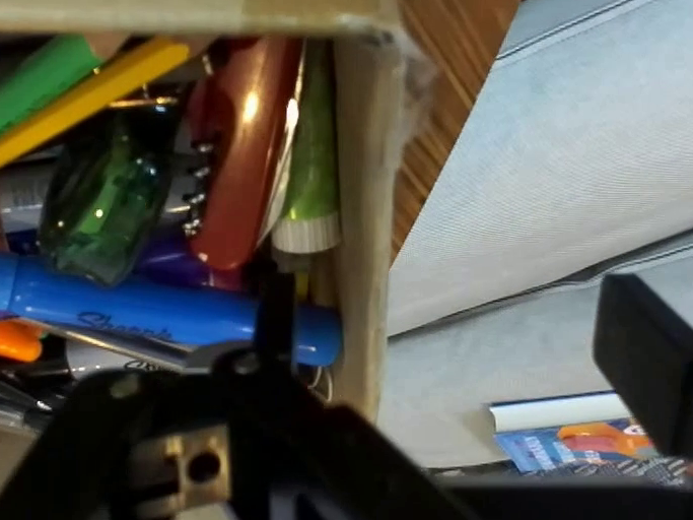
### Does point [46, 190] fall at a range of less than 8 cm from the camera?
no

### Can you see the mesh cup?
no

